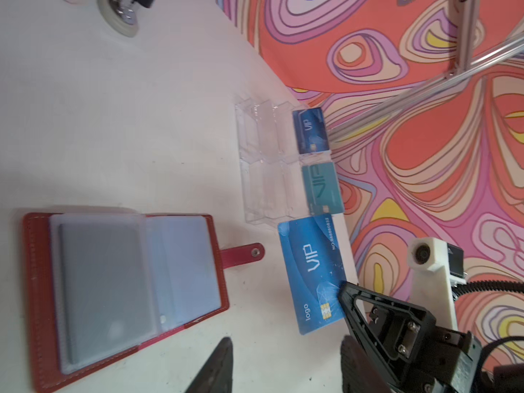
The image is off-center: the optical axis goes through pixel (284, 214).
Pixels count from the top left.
**Could you work out the 3D offset from the gripper's fingertips to the blue credit card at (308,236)? Three numbers please, in meters, along the camera axes: x forward, y right, z down.**
0.107, 0.018, -0.033

